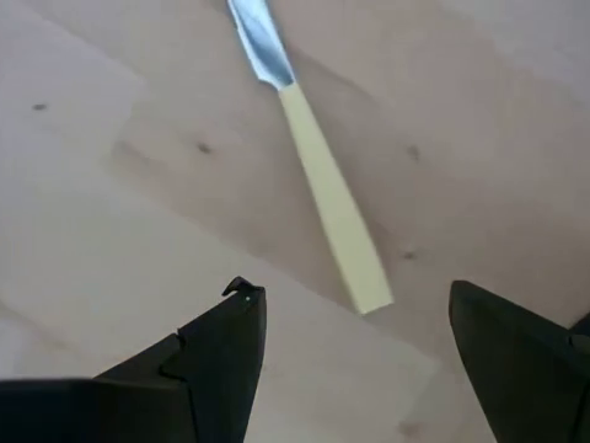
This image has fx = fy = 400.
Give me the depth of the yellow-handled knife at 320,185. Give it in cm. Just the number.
19.1
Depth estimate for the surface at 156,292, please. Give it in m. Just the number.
0.208
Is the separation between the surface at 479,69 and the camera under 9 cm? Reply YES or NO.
NO.
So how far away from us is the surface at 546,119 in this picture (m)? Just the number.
0.178
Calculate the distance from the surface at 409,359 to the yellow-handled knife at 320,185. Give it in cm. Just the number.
10.4
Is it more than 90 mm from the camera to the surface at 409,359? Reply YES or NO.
YES.
